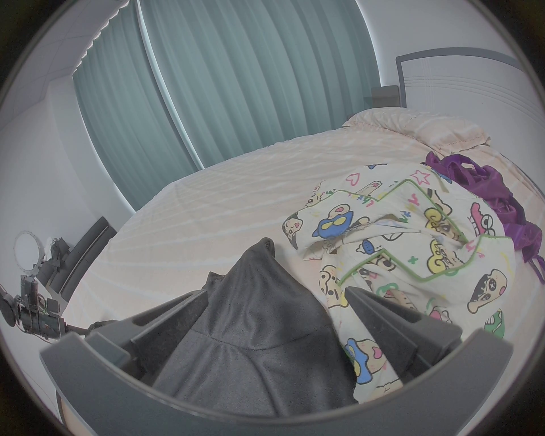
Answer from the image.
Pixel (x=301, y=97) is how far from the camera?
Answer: around 967 mm
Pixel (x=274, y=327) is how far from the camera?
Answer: around 131 mm
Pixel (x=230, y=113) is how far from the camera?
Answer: around 1054 mm
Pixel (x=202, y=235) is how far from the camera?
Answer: around 332 mm
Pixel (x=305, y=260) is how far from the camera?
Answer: around 201 mm
